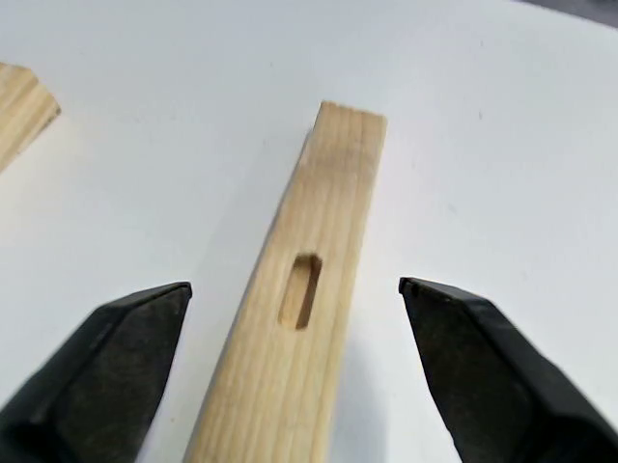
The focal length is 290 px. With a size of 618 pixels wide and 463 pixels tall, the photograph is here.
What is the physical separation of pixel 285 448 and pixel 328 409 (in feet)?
0.05

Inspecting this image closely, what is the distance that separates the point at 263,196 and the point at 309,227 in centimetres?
4.6

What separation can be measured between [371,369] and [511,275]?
0.288 ft

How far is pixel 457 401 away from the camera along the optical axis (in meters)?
0.07

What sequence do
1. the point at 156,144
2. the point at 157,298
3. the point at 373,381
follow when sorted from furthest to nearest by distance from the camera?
1. the point at 156,144
2. the point at 373,381
3. the point at 157,298

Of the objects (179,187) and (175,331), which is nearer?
(175,331)

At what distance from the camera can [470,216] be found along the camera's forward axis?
156mm

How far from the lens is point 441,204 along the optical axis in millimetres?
158

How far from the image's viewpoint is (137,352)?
71mm

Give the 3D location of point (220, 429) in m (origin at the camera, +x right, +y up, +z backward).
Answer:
(-0.024, -0.051, -0.087)

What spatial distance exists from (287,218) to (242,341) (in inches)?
2.05

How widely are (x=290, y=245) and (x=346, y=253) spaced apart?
2.2 cm

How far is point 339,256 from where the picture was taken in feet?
0.38

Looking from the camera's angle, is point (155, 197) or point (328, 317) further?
point (155, 197)

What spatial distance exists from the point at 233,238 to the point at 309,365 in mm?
72

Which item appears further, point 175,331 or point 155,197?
point 155,197

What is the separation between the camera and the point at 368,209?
0.13 m

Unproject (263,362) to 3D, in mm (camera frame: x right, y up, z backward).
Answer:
(-13, -34, -96)

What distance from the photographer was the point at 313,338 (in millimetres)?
100

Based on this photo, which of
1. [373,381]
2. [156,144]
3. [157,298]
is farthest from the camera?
[156,144]

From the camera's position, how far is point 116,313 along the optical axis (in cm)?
6.7

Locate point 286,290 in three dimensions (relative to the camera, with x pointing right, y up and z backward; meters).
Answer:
(-0.006, -0.012, -0.108)

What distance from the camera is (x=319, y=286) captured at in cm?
10.8
